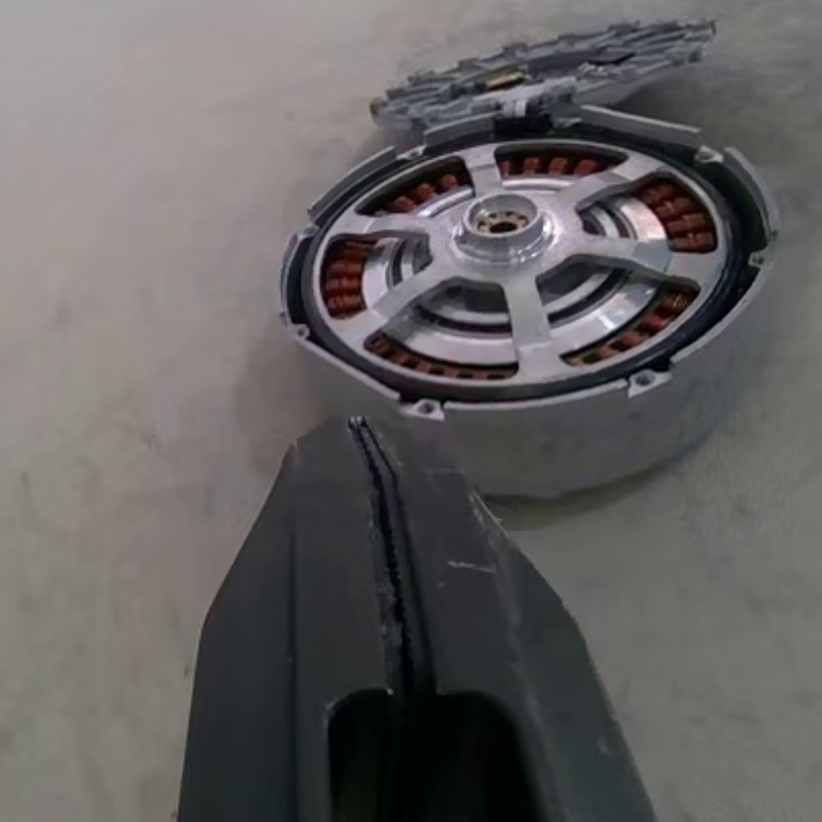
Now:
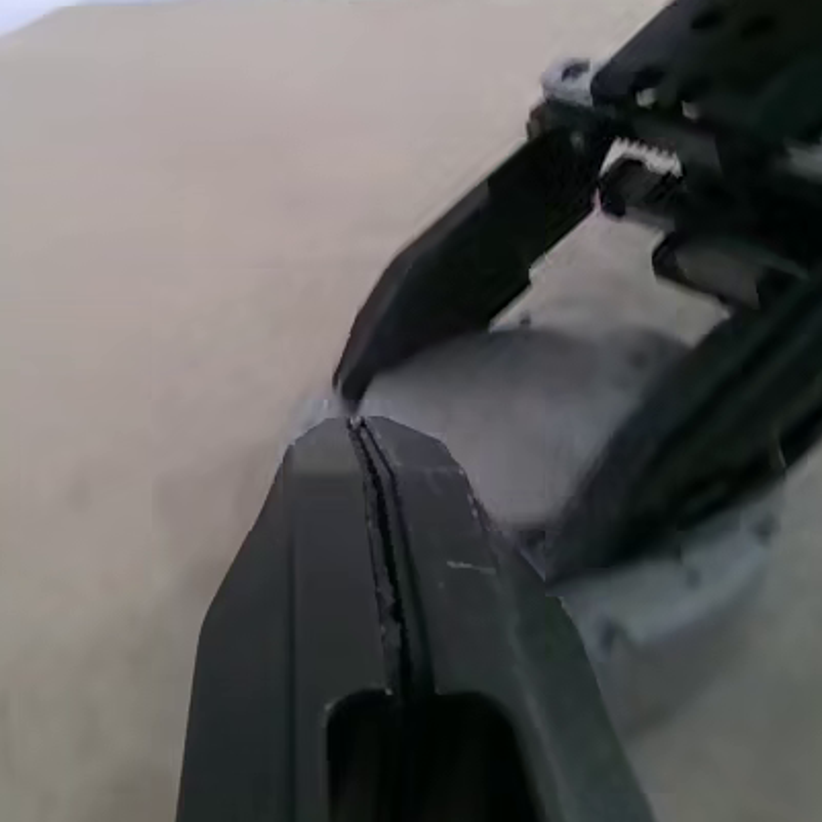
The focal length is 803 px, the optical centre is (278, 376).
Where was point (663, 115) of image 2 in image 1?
moved
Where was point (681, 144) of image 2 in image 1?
moved
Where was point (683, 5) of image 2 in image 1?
out of view
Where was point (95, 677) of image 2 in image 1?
[101, 453]
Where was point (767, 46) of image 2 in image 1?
out of view
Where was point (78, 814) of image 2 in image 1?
[96, 553]
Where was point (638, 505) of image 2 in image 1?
moved
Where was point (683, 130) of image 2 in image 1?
moved
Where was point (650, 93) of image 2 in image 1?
moved
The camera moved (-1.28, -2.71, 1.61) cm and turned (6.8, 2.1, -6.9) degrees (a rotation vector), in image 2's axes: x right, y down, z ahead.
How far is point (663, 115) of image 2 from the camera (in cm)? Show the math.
Match in image 1: it moved, so can't triangulate
Estimated depth ≈ 13.1 cm
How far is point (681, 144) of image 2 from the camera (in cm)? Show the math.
Match in image 1: it moved, so can't triangulate
Estimated depth ≈ 13.3 cm
